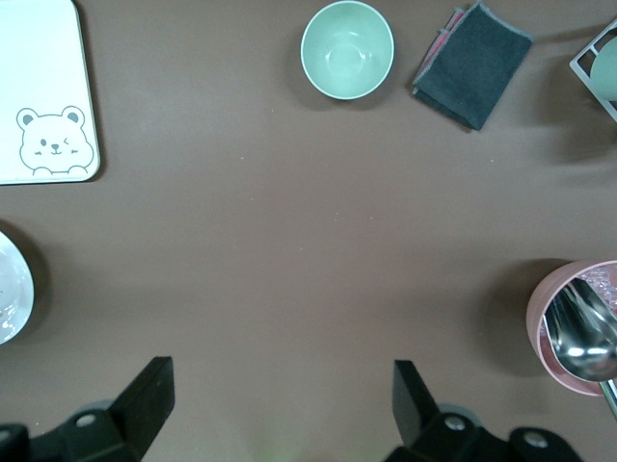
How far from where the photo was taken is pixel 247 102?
21.57 inches

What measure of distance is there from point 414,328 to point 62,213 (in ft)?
1.949

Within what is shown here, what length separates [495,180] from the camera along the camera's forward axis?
1.825 ft

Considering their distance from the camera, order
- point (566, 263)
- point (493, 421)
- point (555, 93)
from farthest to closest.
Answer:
point (493, 421), point (566, 263), point (555, 93)

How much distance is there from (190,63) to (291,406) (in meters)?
0.574

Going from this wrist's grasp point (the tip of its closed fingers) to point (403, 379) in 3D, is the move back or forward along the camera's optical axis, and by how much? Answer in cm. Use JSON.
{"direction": "back", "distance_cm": 3.3}

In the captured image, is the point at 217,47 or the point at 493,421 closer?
the point at 217,47

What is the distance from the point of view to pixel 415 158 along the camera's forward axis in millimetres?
554

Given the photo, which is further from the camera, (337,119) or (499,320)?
(499,320)

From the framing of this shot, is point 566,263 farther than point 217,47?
Yes

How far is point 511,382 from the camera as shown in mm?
616

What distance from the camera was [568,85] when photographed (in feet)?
1.731

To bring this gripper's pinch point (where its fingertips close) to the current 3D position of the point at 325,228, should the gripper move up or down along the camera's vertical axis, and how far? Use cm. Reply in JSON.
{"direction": "up", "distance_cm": 6.6}

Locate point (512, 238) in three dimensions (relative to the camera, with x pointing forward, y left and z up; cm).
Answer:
(57.2, -31.0, -0.9)

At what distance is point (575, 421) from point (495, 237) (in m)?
0.356

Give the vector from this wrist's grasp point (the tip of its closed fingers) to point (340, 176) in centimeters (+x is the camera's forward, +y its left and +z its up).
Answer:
(40.0, -5.6, 14.4)

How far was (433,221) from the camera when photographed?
57.1 cm

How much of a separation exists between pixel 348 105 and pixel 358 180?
11.0cm

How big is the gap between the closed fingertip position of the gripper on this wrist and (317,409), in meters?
0.534

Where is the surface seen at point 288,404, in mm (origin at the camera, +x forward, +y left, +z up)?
(638, 38, -296)

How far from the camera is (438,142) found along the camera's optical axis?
54.9 cm

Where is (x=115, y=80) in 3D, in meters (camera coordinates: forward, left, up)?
(0.548, 0.290, 0.226)

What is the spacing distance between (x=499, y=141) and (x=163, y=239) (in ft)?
1.753

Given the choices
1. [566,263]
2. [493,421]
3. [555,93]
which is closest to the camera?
[555,93]

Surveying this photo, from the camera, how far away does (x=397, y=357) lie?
61.5 cm

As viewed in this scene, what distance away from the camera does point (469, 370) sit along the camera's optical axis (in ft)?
2.016

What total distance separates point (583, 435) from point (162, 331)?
73.4 centimetres
